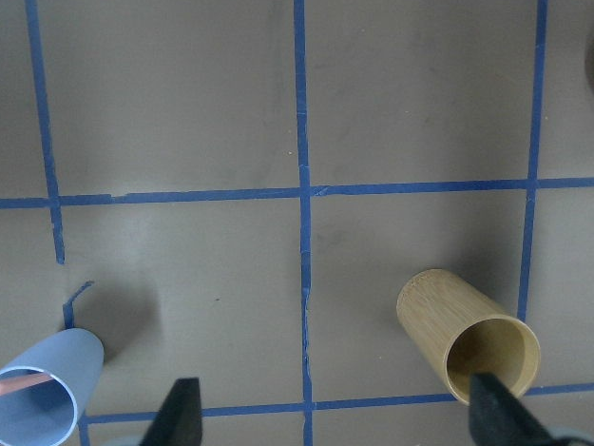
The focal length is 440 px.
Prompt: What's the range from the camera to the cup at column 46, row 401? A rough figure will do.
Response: The cup at column 46, row 401 sits 42 cm from the camera.

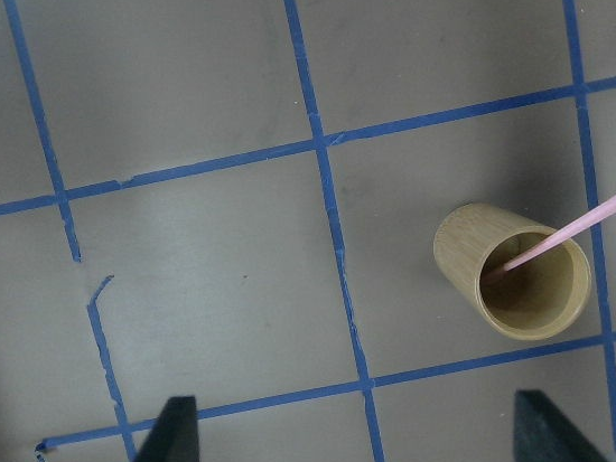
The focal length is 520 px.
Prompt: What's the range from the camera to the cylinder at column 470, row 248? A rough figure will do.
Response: The cylinder at column 470, row 248 sits 38 cm from the camera.

